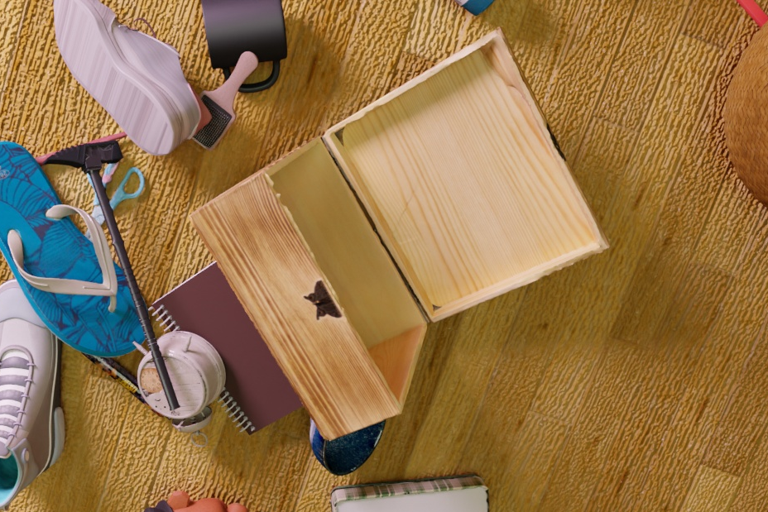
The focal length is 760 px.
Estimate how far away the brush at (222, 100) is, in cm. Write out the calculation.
Edge pixels: (245, 51), (204, 148)
True span across the line of sight ~ 12.1 cm
Span in the image = sqrt((245 - 204)**2 + (148 - 51)**2) = 105 px
Depth = focal length * true span / span in the image = 760 * 12.1 / 105 = 87.6 cm
